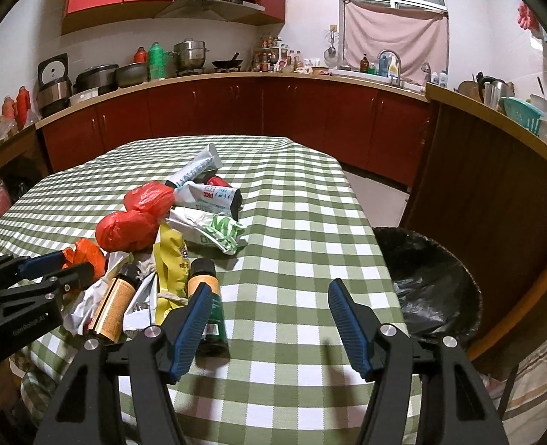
1. What's the distance between the black-lined bin at (429, 281) and the green-labelled bottle at (209, 306)? Use cm. Round it.
37 centimetres
2. What's the distance between the point at (231, 47) and the point at (395, 254)? Use cm. Round it.
249 centimetres
3. What's the distance between the point at (311, 95) and the point at (400, 103)? Use cm. Round it.
71 centimetres
4. What's the distance between the point at (266, 174) and the point at (419, 231)? Use cm. Round it.
52 centimetres
5. Find which of the black-lined bin at (429, 281) and the point at (419, 231) lies farther from the camera.
the point at (419, 231)
6. Depth to the green-labelled bottle at (209, 306), please. Use cm. Round it.
10 centimetres
7. Camera-to-point at (311, 95) range? Use cm. Round it.
162 centimetres
